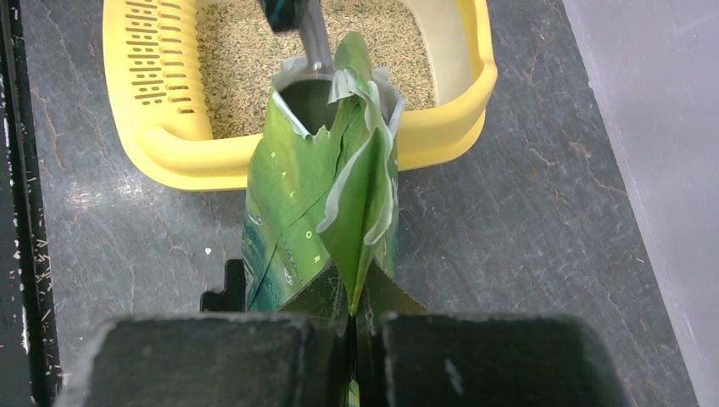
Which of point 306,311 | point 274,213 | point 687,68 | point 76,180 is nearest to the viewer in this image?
point 306,311

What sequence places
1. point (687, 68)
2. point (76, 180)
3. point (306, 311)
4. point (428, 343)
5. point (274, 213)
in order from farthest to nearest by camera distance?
1. point (687, 68)
2. point (76, 180)
3. point (274, 213)
4. point (306, 311)
5. point (428, 343)

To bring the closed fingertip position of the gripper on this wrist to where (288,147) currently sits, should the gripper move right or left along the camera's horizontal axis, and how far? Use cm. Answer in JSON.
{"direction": "left", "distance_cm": 3.7}

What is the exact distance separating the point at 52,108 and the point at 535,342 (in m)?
0.512

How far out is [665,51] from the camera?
442 mm

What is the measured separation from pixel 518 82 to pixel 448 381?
1.815 feet

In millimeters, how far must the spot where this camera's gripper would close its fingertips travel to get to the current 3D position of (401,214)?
296

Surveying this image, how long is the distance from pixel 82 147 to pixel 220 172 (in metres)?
0.193

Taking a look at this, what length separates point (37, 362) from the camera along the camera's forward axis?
35.0 centimetres

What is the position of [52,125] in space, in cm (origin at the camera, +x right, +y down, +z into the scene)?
(-32.8, -8.5, 38.8)

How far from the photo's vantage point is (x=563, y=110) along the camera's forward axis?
0.510 metres

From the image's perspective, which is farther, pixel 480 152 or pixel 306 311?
pixel 480 152

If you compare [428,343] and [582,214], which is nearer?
[428,343]

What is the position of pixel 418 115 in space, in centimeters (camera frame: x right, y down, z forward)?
(5.1, -7.4, 30.7)

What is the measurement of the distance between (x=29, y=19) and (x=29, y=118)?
117mm

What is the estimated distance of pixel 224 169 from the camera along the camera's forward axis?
1.037 feet

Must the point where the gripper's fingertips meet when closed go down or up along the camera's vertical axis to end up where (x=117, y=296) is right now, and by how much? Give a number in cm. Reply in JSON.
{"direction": "down", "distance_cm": 7.6}

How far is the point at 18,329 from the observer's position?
34.9 centimetres

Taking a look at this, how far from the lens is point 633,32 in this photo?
0.472m

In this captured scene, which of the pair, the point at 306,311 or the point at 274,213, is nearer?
the point at 306,311

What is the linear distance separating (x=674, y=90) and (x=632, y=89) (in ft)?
0.171

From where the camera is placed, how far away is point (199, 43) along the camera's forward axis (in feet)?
1.409

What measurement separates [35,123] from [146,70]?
168mm

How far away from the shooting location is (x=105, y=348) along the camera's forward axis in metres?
0.032

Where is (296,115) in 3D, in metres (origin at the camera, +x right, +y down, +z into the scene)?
(-0.034, -0.049, 0.202)

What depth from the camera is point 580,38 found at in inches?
21.08

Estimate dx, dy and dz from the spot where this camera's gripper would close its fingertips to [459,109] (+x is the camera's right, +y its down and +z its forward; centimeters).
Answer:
(8.8, -9.8, 16.0)
